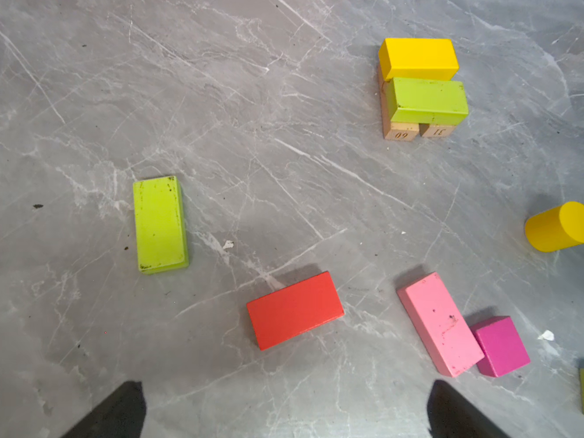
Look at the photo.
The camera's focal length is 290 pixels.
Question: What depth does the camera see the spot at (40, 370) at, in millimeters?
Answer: about 179 millimeters

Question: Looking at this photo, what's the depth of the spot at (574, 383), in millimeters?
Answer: about 216 millimeters

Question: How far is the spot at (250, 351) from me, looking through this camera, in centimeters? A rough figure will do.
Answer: about 20 centimeters

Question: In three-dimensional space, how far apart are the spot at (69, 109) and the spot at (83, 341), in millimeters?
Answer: about 168 millimeters

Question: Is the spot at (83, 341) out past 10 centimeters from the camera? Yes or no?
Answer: yes

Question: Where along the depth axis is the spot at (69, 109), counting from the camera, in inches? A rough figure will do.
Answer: about 9 inches

